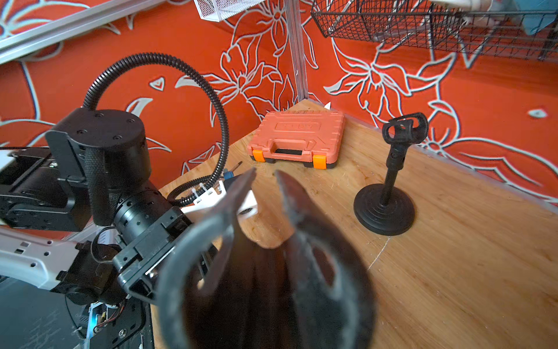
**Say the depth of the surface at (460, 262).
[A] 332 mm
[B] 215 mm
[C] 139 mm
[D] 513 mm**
[A] 332 mm

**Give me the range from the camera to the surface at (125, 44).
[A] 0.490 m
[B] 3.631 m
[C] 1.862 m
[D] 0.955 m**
[A] 0.490 m

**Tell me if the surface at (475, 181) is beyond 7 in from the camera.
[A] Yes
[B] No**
[A] Yes

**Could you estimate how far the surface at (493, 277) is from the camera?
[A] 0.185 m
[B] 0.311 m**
[B] 0.311 m

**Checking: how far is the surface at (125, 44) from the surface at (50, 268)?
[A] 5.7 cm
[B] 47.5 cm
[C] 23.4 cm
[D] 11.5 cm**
[B] 47.5 cm

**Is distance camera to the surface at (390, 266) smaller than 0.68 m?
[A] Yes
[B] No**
[A] Yes

